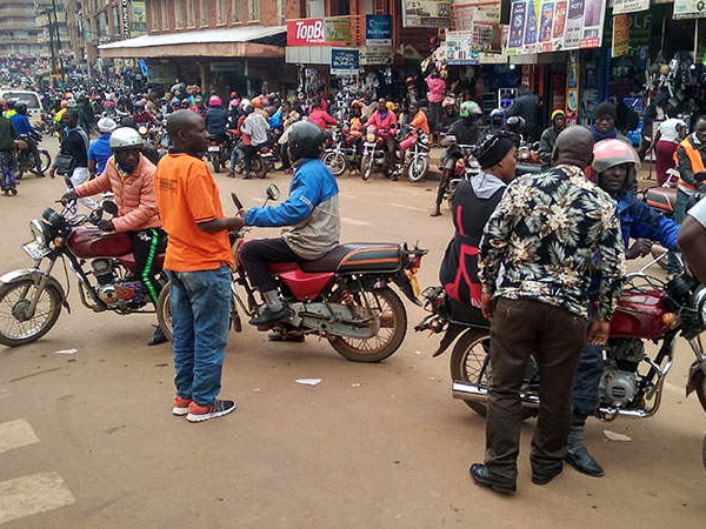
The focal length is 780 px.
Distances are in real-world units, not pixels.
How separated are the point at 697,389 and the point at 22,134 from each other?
1632 centimetres

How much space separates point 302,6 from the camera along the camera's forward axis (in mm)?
28637

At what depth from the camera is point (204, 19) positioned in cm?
3717

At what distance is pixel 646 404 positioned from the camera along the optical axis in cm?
408

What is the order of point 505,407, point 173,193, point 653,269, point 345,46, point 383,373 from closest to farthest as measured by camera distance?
point 505,407
point 173,193
point 383,373
point 653,269
point 345,46

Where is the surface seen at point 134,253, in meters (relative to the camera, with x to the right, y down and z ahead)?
(-1.72, -0.09, 6.20)

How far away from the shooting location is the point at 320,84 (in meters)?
25.6

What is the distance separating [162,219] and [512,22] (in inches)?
500

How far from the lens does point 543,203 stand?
3429 mm

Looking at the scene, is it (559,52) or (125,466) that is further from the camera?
(559,52)

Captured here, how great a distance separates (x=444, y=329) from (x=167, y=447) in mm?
1765

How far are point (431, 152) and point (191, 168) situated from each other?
48.2 feet

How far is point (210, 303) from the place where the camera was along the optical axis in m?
4.63

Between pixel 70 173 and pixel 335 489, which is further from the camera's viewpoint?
pixel 70 173

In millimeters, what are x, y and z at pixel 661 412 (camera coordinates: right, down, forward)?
(1909, 912, 4743)

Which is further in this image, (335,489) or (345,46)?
(345,46)

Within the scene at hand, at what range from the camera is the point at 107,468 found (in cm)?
410

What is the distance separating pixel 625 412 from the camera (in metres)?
4.08

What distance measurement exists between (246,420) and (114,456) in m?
0.79

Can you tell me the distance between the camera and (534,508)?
3.56 meters

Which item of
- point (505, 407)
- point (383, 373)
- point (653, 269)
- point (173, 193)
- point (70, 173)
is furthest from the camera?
point (70, 173)

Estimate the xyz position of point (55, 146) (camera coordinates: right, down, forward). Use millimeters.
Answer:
(-9673, -3856, 25777)

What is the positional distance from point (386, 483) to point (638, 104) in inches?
510
